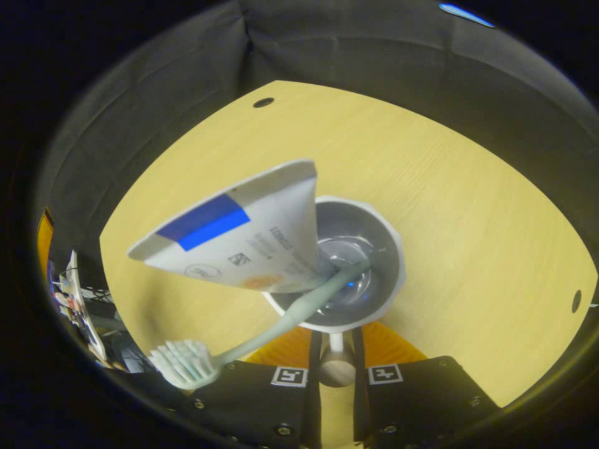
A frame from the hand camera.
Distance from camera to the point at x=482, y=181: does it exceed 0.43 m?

No

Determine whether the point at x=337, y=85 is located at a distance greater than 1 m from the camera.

No

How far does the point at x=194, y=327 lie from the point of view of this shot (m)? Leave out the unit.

0.220

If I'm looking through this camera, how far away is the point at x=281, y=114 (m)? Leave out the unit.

0.371

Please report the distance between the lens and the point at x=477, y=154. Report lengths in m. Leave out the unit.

0.224

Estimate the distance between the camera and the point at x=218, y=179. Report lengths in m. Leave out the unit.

0.318

